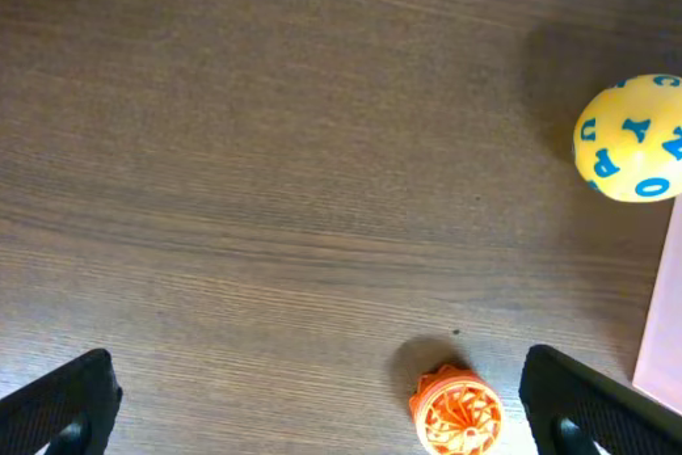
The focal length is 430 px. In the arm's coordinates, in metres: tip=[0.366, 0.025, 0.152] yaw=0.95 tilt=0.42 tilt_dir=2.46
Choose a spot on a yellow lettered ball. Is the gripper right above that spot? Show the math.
Yellow lettered ball: at (651, 134)
Where the gripper would land: (314, 264)
Error right in the image ≈ 0.158 m
Error up in the image ≈ 0.073 m
Image right, in the arm's axes = (cos(yaw), sin(yaw)) = (cos(0.95), sin(0.95)) = (0.582, 0.813)
Image up, in the arm's axes = (-sin(yaw), cos(yaw)) = (-0.813, 0.582)
Move = error right × image right + error up × image up = 0.158 × (0.582, 0.813) + 0.073 × (-0.813, 0.582) = (0.033, 0.171) m
New position = tip + move = (0.366, 0.025) + (0.033, 0.171) = (0.399, 0.196) m
Distance to move = √(0.033² + 0.171²) = 0.174 m
Lined up (within 0.02 m)? 0.174 ≥ 0.02, so no
